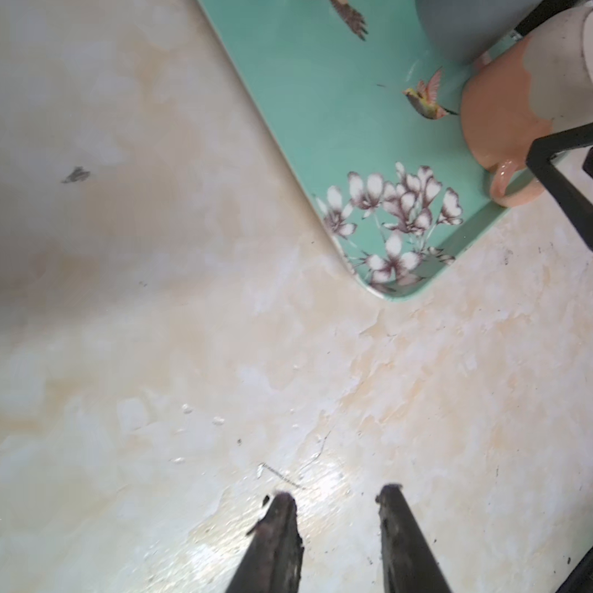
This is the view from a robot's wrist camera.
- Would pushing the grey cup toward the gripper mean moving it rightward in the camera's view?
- no
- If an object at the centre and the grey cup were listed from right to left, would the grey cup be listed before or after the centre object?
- before
